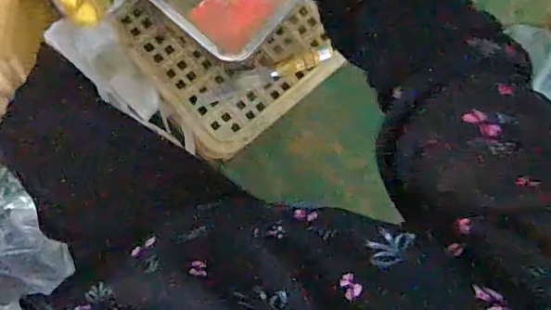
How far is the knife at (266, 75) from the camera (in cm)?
72.5
